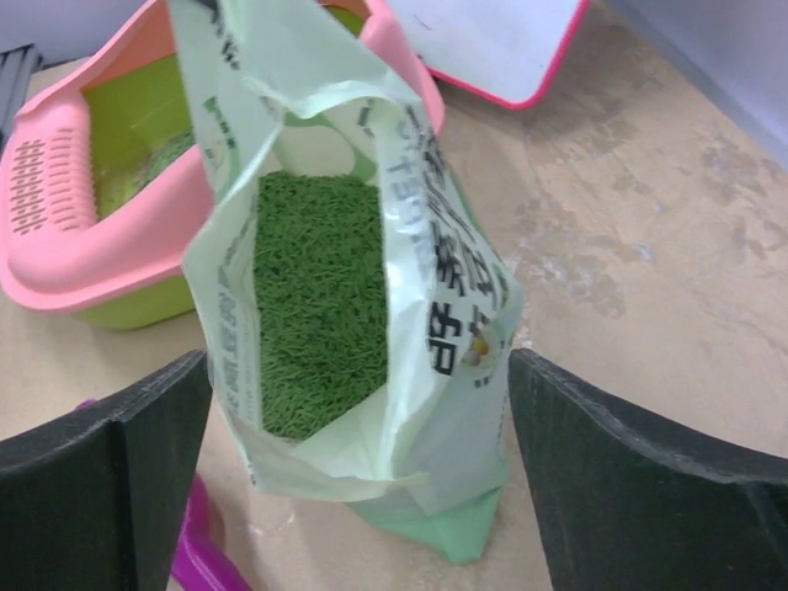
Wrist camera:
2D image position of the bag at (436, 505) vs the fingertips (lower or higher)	lower
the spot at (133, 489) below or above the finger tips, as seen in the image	below
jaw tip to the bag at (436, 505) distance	15.3 centimeters
